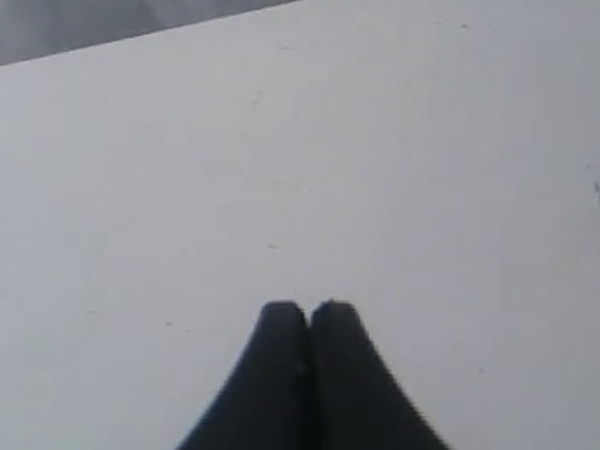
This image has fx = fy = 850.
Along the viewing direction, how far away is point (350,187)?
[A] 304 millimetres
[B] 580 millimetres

B

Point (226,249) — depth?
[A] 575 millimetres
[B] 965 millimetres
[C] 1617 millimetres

A

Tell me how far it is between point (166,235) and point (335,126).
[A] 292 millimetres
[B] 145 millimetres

B

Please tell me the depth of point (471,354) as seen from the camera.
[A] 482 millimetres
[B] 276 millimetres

A

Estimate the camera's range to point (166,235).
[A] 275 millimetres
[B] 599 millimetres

B

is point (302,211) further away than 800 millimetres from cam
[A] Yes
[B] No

B

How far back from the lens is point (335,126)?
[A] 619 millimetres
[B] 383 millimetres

A

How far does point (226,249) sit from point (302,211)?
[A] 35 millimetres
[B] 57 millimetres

B

